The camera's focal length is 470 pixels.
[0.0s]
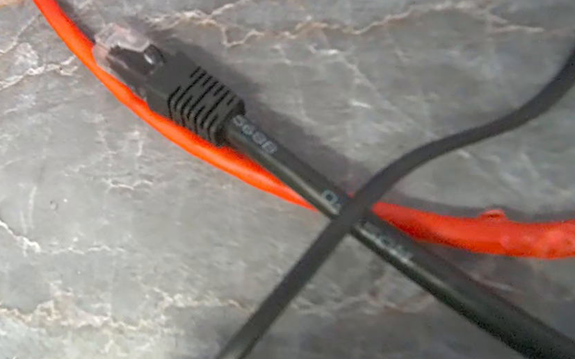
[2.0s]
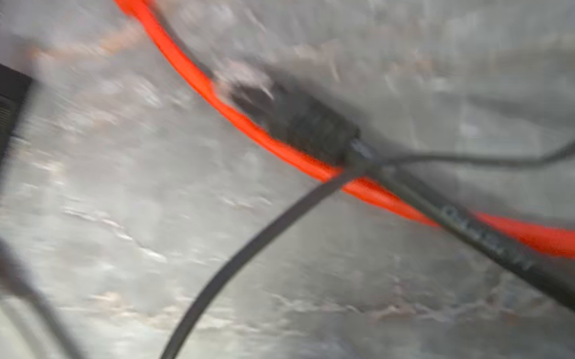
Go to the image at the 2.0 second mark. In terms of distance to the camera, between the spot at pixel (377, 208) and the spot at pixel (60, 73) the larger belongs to the spot at pixel (60, 73).
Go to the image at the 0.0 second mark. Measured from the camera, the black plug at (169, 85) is 107mm away.
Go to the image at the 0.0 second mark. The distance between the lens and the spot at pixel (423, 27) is 111mm.
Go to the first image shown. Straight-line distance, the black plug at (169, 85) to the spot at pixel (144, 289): 49mm.
